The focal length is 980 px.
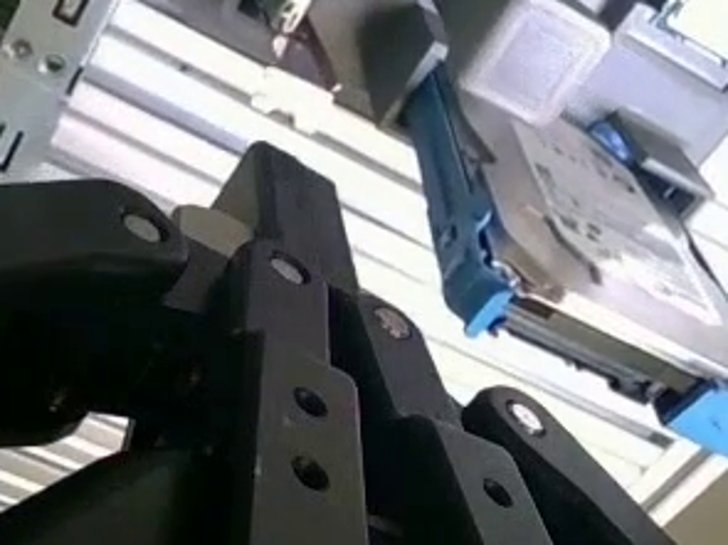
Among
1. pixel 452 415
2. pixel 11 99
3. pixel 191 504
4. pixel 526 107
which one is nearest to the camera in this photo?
pixel 191 504

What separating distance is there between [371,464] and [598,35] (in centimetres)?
15.4

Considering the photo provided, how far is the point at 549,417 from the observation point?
0.402 feet

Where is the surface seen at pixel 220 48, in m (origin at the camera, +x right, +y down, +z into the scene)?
(-0.055, -0.086, 0.368)

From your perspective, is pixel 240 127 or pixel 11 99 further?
pixel 240 127

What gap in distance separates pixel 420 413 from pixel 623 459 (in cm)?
42.7

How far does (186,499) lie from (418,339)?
0.051 meters

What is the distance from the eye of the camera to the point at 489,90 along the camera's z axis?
233 mm

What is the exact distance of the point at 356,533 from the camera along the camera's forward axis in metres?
0.079

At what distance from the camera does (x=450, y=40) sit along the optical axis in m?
0.250

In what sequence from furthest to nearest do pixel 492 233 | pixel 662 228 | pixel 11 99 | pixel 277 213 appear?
pixel 662 228, pixel 492 233, pixel 11 99, pixel 277 213

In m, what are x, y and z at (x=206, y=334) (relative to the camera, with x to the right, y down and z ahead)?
(-0.018, 0.007, 0.110)

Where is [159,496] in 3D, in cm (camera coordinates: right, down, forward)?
(-1.7, 1.9, 8.1)

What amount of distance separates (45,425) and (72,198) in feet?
0.085

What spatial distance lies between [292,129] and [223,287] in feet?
0.917

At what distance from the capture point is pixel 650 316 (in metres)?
0.281

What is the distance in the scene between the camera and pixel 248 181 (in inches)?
5.86

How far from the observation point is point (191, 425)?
0.101 m

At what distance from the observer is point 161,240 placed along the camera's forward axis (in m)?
0.115

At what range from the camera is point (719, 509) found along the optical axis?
1.769 meters

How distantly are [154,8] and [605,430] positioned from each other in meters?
0.300

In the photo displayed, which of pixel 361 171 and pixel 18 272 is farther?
pixel 361 171
